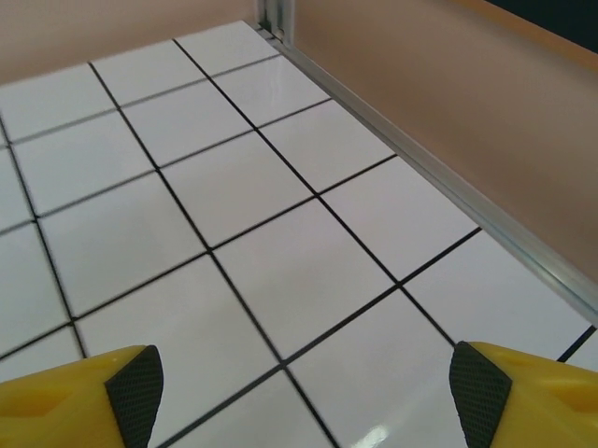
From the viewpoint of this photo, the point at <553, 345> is 24.5 centimeters away.
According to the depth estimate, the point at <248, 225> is 29.3 centimeters from the camera.
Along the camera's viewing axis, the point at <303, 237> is 28.8 centimeters out.
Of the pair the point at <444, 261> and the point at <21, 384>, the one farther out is the point at <444, 261>.
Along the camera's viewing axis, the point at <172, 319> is 24.5 centimeters out.
